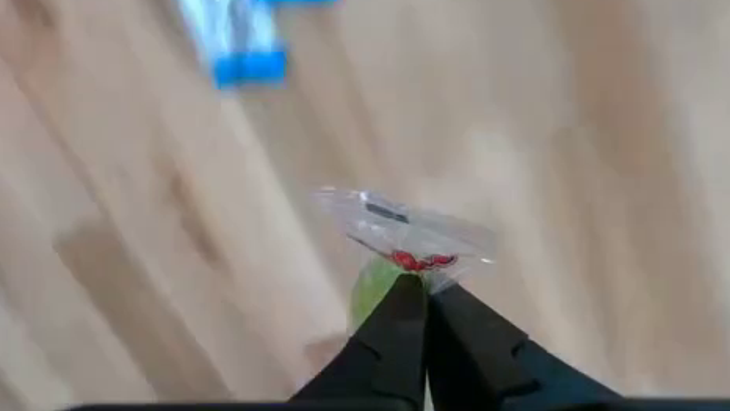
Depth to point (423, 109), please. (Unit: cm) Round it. Approx. 21cm
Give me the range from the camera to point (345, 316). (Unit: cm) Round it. Approx. 25cm
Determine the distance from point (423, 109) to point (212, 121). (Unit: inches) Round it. Approx. 4in
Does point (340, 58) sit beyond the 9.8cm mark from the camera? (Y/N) Y
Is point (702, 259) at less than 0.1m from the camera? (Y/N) N
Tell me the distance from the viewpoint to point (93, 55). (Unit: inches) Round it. Approx. 9in
